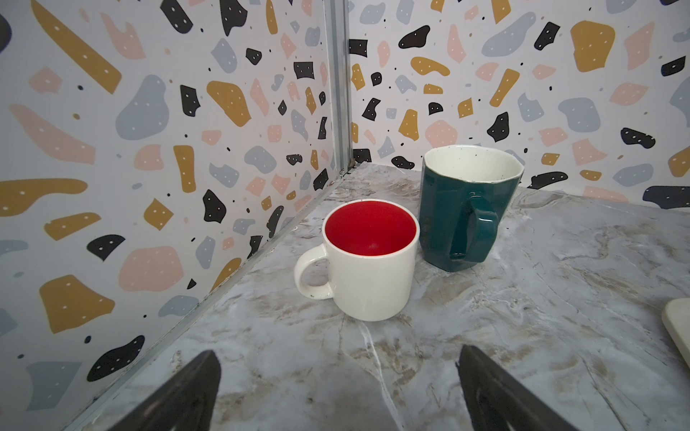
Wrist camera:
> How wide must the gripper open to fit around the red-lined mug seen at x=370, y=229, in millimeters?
82 millimetres.
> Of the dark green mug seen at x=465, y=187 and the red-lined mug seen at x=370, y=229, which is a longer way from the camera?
The red-lined mug.
